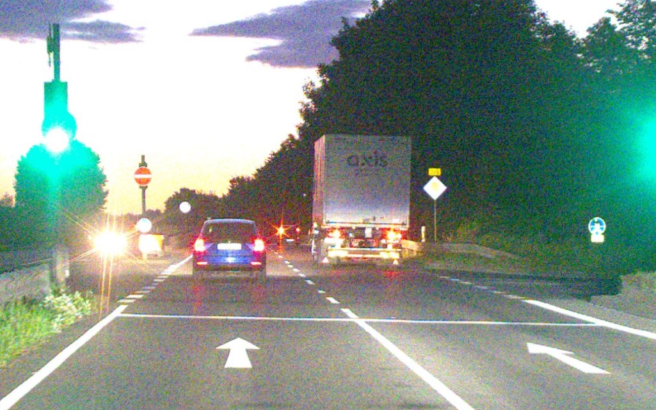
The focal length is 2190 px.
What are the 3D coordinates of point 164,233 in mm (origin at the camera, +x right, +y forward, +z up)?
(-5135, 68832, -871)

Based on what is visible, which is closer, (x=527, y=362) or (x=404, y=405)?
(x=404, y=405)

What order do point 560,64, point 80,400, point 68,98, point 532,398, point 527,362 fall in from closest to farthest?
point 80,400, point 532,398, point 527,362, point 68,98, point 560,64

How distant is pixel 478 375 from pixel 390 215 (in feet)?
140

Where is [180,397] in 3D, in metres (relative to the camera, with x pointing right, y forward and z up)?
(-1.19, 17.60, -1.54)

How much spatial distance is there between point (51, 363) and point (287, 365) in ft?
7.62

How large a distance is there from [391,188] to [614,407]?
151ft

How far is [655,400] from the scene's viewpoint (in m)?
18.4

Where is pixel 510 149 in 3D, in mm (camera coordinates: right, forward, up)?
(6476, 78164, 1963)

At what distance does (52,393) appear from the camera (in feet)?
59.1

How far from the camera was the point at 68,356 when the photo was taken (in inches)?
877

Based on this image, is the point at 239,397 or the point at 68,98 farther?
the point at 68,98

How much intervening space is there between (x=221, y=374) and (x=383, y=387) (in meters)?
1.75

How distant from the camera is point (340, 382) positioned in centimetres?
1952

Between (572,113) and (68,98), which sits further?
(572,113)

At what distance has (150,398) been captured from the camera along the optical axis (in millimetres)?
17620

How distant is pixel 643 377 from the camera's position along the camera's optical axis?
20.9 metres

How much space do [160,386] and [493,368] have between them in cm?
434

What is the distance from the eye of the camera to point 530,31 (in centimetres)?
7670

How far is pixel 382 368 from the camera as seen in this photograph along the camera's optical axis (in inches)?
843

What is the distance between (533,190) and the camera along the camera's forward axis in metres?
74.4

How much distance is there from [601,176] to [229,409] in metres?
58.0

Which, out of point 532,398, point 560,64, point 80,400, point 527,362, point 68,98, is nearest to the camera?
point 80,400
